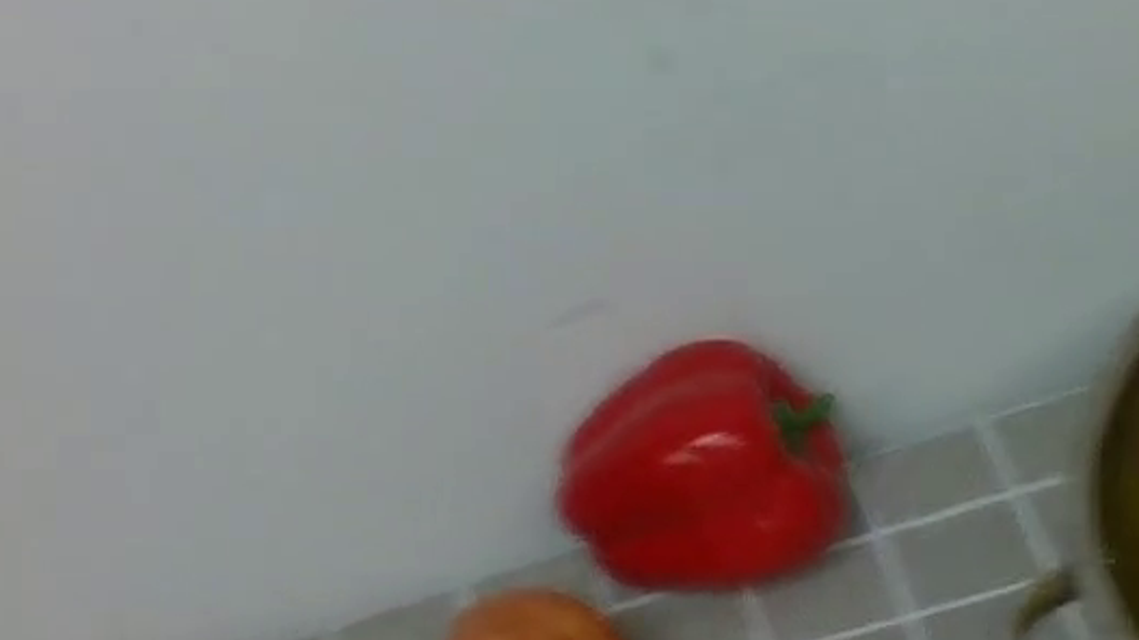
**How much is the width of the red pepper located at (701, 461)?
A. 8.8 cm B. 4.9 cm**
A

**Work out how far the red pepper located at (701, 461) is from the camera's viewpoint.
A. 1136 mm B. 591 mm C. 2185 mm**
B

